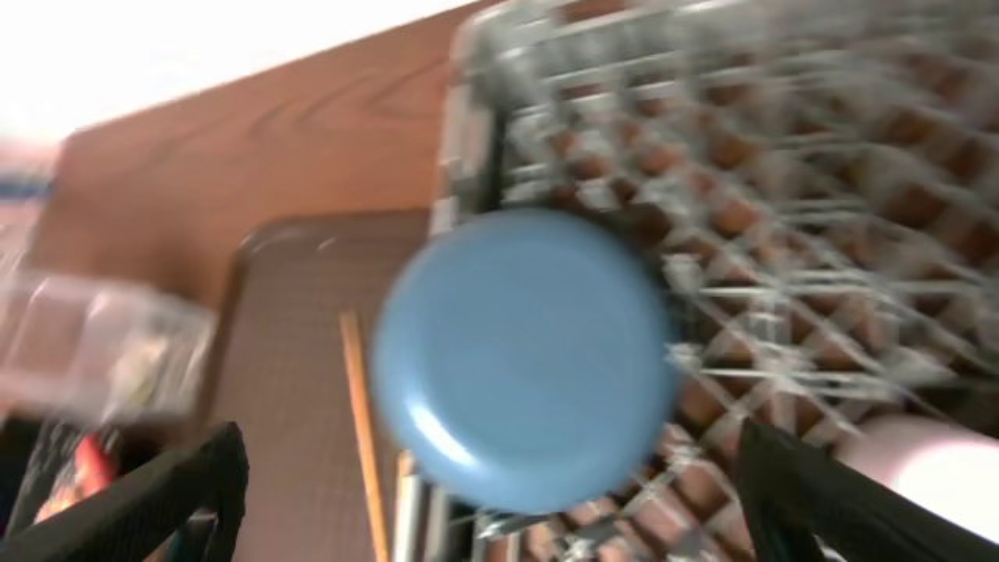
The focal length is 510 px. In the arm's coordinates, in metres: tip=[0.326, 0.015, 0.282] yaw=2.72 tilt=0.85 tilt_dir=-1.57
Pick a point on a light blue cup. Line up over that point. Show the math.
Light blue cup: at (525, 373)
Where the gripper would land: (678, 455)
Error right in the picture ≈ -0.066 m
Error up in the picture ≈ 0.044 m
Picture right, in the arm's axes = (cos(yaw), sin(yaw)) = (cos(2.72), sin(2.72)) = (-0.912, 0.409)
Picture up, in the arm's axes = (-sin(yaw), cos(yaw)) = (-0.409, -0.912)
Move = error right × picture right + error up × picture up = -0.066 × (-0.912, 0.409) + 0.044 × (-0.409, -0.912) = (0.042, -0.067) m
New position = tip + move = (0.326, 0.015) + (0.042, -0.067) = (0.368, -0.052) m
Length of the move = √(0.042² + (-0.067)²) = 0.079 m
Lined up before moving (within 0.02 m)? 0.079 ≥ 0.02, so no
